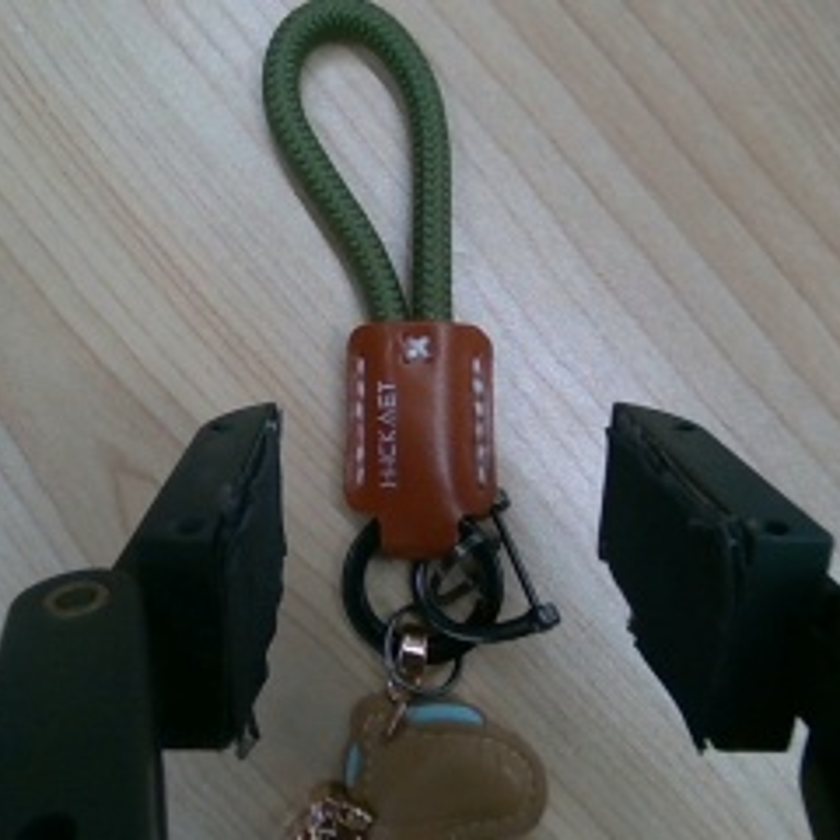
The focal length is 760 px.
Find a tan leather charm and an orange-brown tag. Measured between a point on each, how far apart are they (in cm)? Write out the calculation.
Tan leather charm: pixel (446, 778), depth ≈ 12.8 cm
Orange-brown tag: pixel (421, 362), depth ≈ 12.8 cm
Offset across the image ≈ 7.0 cm
Depth offset = 12.8 − 12.8 = 0.0 cm
Distance = √(offset across the image² + depth offset²) = √(7.0² + 0.0²) = 7.0 cm
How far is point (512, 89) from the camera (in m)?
0.147
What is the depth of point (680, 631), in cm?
8.1
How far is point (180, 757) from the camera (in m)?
0.132
